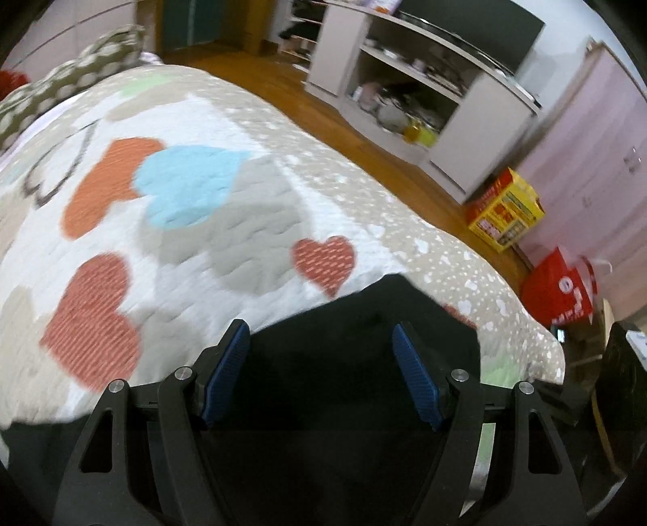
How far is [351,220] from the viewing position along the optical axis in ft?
0.618

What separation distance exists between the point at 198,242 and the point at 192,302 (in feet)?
0.130

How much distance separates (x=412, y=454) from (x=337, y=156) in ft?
0.874

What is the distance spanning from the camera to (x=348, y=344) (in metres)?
0.124

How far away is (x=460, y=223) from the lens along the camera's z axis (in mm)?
1031

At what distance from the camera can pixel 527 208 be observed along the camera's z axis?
31.14 inches

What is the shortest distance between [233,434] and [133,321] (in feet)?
0.281

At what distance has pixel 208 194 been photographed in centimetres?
16.3

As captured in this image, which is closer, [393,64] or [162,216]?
[162,216]

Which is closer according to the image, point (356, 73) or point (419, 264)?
point (419, 264)

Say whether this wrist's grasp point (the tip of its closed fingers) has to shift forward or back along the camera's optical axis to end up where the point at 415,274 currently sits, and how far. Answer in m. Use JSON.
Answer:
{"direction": "forward", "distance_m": 0.051}

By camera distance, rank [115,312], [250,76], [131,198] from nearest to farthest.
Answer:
[115,312] < [131,198] < [250,76]

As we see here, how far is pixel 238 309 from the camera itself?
0.445 feet

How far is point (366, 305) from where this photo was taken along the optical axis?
0.136 metres

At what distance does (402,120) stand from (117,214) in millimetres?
1268

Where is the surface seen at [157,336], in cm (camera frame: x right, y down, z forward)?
(-9.2, 4.0, 11.4)

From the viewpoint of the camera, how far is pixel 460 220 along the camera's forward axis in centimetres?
104.2

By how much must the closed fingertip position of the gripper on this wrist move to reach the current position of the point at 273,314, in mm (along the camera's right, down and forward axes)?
(-27, -6, 10)

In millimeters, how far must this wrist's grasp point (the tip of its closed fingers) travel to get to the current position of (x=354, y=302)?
24

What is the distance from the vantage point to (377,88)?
1114 mm

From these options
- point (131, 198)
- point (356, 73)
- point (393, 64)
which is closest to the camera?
point (131, 198)

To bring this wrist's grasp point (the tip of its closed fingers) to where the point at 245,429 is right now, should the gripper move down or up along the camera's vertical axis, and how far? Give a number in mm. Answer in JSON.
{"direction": "down", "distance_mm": 44}

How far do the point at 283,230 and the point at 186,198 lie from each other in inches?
3.00

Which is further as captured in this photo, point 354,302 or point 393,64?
point 393,64

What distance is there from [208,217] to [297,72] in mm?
2028

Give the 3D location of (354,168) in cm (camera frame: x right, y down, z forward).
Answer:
(3.6, -10.1, 24.8)

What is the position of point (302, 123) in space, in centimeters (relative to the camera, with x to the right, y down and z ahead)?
(-9.3, -73.6, 114.9)
